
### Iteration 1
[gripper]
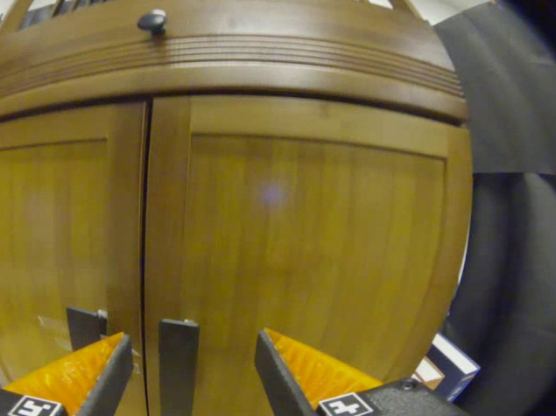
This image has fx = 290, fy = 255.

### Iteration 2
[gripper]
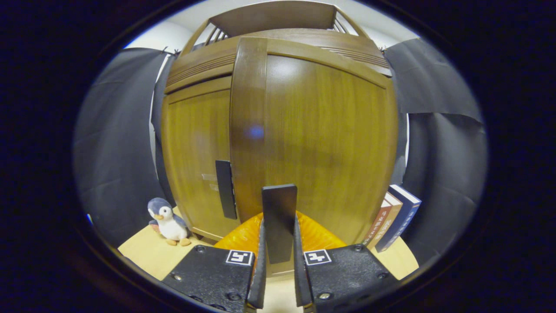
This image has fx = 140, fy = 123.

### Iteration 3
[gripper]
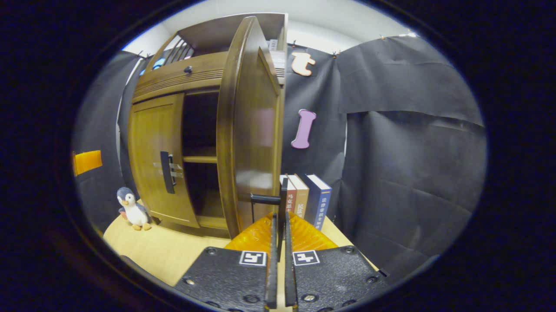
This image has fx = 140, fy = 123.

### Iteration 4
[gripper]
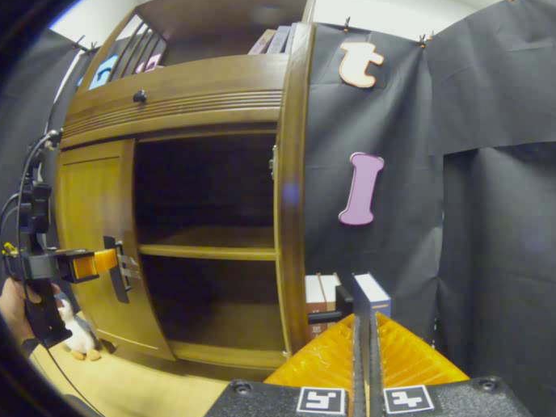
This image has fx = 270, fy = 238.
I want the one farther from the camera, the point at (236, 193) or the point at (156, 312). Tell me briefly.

Probably the point at (236, 193).

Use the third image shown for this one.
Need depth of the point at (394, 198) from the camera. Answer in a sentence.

The point at (394, 198) sits about 54 cm away.

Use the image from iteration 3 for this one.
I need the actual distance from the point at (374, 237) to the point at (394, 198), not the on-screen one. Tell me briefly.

Straight line: 34 cm.

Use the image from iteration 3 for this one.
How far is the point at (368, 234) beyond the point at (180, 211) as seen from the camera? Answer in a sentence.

The point at (368, 234) sits 28 cm further back.

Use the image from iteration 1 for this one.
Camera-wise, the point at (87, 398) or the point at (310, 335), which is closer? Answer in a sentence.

The point at (87, 398) is closer.

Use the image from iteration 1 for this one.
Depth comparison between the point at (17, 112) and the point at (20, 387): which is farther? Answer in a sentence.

The farther one is the point at (17, 112).

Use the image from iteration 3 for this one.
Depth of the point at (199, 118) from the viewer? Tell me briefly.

Approximately 60 cm.

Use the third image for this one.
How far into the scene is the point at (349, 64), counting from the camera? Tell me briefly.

79 cm, roughly.

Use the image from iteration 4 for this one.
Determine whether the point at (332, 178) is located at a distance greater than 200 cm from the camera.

No

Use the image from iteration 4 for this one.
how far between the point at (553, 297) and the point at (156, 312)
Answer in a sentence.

My estimate is 94 cm.

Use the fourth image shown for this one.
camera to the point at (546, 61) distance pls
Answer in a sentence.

That's 30 cm.

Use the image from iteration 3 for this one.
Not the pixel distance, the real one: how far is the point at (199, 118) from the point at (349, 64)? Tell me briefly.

roughly 121 cm

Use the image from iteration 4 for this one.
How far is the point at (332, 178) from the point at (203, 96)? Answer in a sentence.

I'd say 71 cm.

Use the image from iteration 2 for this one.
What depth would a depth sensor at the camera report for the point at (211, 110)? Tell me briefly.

Roughly 23 cm from the viewpoint.

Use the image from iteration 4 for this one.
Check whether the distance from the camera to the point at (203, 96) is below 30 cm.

No

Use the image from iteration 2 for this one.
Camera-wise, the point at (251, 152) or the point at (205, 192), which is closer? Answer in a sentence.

It looks like the point at (251, 152) is nearer.

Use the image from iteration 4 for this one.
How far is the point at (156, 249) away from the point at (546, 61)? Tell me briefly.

Just about 109 cm.

